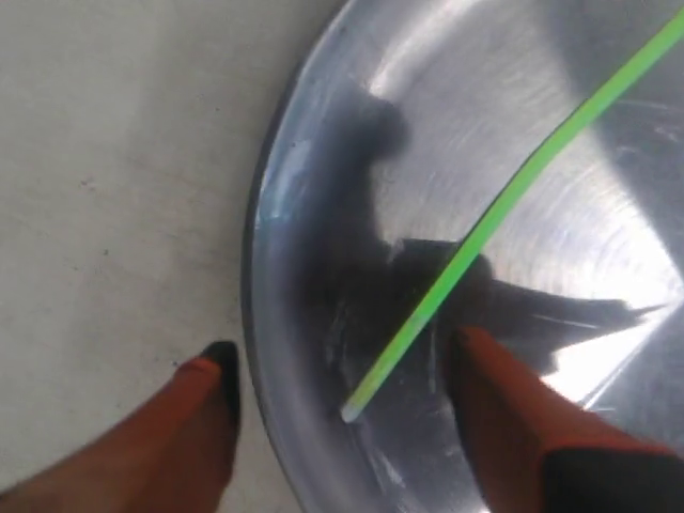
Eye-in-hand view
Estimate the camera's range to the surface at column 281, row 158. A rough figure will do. 0.16 meters
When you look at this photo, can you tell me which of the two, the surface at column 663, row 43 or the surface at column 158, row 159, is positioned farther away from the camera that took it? the surface at column 158, row 159
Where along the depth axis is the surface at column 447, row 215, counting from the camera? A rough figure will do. 0.16 meters
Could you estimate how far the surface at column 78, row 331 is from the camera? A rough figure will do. 0.19 meters
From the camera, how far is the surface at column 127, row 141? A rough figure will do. 0.18 meters
